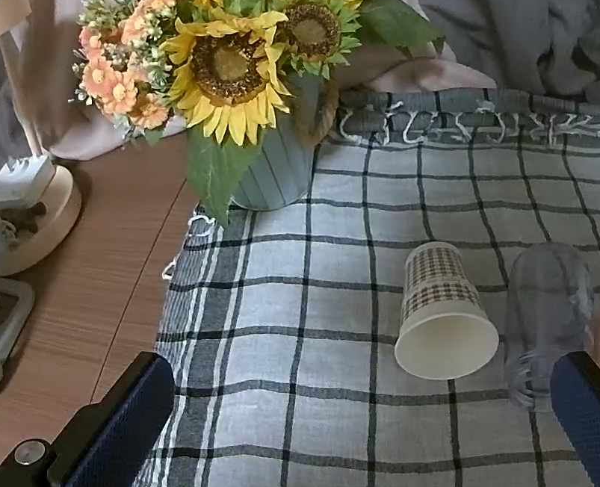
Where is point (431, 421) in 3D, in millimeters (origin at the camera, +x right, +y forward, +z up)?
(92, 307, -131)

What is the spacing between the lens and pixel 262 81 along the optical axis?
0.30 m

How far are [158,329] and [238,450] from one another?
140 millimetres

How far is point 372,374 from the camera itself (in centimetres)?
34.2

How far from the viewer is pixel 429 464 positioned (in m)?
0.29

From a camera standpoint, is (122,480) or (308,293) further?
(308,293)

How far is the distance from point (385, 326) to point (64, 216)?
39.2cm

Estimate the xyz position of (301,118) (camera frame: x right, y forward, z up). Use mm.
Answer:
(0, 406, 113)

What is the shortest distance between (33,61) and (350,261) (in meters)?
0.54

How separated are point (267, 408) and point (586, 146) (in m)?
0.48

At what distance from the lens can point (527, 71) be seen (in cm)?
48.7

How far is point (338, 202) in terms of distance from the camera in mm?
481

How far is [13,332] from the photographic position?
410mm

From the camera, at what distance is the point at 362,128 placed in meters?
0.55

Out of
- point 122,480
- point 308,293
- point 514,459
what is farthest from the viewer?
point 308,293

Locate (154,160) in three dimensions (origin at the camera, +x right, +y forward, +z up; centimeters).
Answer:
(-20.0, 59.7, 10.9)

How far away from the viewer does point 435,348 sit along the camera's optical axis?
0.31m

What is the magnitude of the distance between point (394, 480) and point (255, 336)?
164mm

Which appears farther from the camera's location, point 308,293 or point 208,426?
point 308,293

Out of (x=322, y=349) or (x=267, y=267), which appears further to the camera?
(x=267, y=267)

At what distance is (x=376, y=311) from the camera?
38.2 cm

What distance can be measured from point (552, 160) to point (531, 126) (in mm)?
55

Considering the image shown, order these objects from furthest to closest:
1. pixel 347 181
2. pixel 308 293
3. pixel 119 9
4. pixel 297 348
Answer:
1. pixel 347 181
2. pixel 308 293
3. pixel 297 348
4. pixel 119 9
